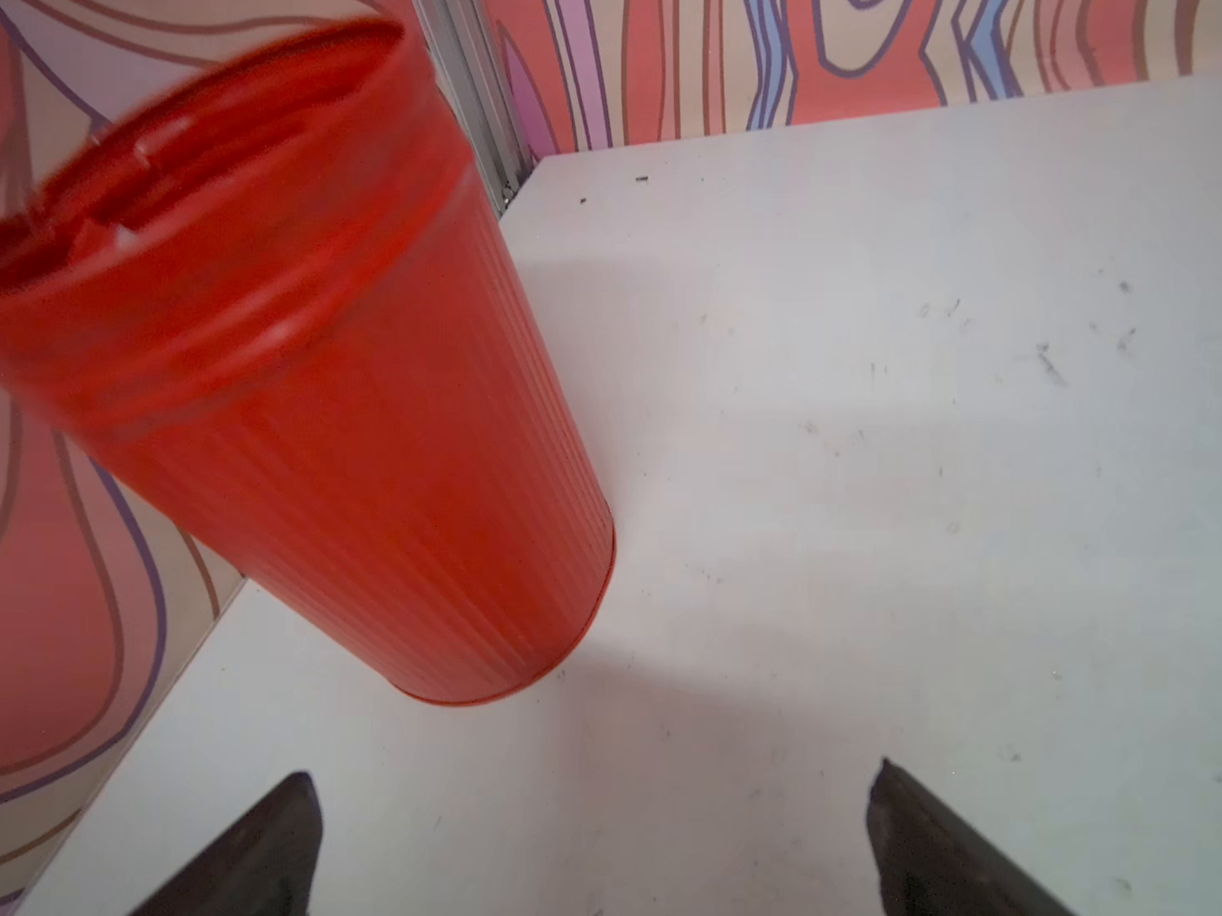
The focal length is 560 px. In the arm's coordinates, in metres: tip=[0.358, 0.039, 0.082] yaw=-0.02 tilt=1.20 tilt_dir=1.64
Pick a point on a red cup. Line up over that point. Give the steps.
Red cup: pixel (305, 404)
Going straight down, the gripper lands at: (646, 880)
Offset right in the picture ≈ -0.039 m
Offset up in the picture ≈ 0.049 m
Picture right, in the arm's axes = (cos(yaw), sin(yaw)) = (cos(-0.02), sin(-0.02)) = (1.000, -0.020)
Picture up, in the arm's axes = (-sin(yaw), cos(yaw)) = (0.020, 1.000)
Move = offset right · picture right + offset up · picture up = -0.039 · (1.000, -0.020) + 0.049 · (0.020, 1.000) = (-0.038, 0.050) m
Target = tip + move = (0.358, 0.039) + (-0.038, 0.050) = (0.320, 0.089) m
Distance to move = √((-0.038)² + 0.050²) = 0.063 m
Lined up before moving (within 0.02 m)? 0.063 ≥ 0.02, so no
